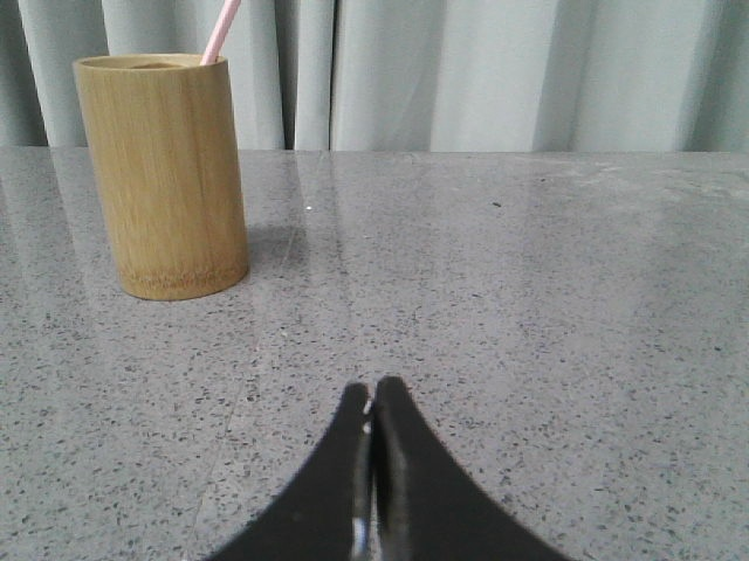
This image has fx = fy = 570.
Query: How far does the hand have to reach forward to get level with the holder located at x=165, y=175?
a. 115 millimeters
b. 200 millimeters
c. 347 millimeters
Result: b
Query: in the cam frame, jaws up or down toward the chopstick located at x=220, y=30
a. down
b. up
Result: b
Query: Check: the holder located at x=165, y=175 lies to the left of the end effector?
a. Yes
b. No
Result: a
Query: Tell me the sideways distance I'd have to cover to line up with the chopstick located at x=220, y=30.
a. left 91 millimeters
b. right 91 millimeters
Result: a
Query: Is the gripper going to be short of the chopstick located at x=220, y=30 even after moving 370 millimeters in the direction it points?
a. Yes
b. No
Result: b
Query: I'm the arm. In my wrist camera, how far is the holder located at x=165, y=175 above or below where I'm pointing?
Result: Up 10 millimeters.
